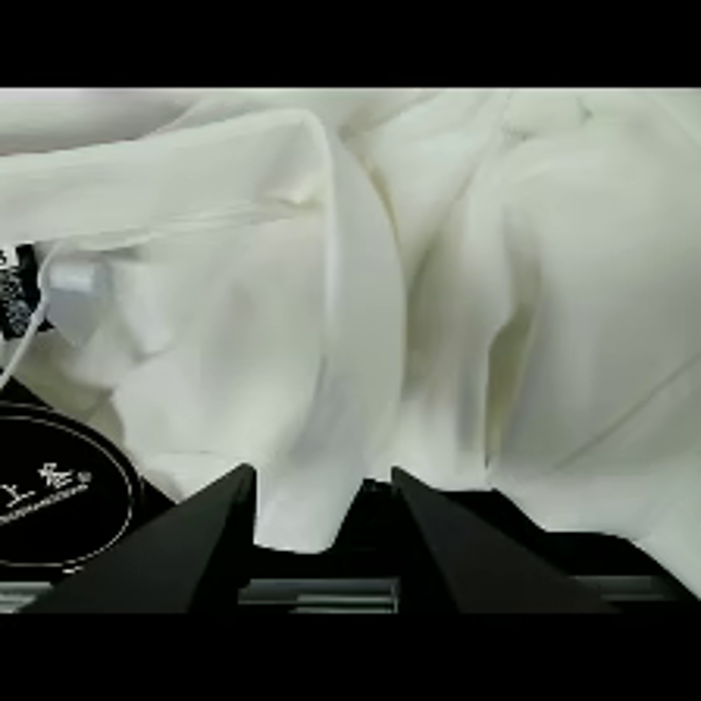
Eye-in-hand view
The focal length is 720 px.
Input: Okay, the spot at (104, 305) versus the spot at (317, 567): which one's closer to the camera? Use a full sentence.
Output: The spot at (104, 305) and the spot at (317, 567) differ in depth, and the closer of them is the spot at (104, 305).
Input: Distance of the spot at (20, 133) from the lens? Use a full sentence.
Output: Relative to the camera, the spot at (20, 133) sits at a depth of 204 millimetres.
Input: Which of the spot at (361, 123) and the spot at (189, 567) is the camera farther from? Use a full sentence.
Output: Between the spot at (361, 123) and the spot at (189, 567), the one lying at greater depth is the spot at (361, 123).
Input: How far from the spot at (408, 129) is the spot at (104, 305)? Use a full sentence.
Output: The distance separating the spot at (104, 305) and the spot at (408, 129) is roughly 114 millimetres.
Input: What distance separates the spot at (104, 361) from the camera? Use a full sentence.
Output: From the look of it, the spot at (104, 361) is 250 millimetres from the camera.
